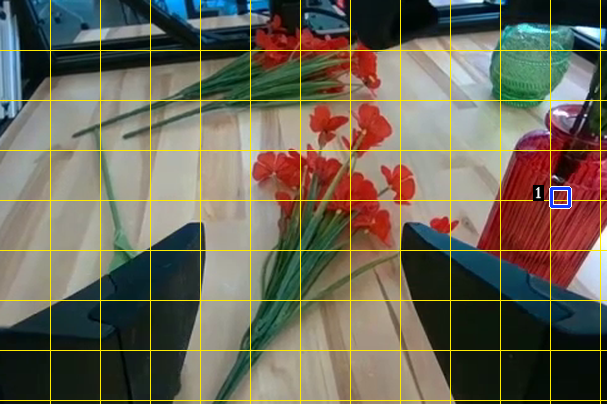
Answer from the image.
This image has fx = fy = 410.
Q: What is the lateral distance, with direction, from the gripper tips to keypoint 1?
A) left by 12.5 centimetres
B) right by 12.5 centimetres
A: B
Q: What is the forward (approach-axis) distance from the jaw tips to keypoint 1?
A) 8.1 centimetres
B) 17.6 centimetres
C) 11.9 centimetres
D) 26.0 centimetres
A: A
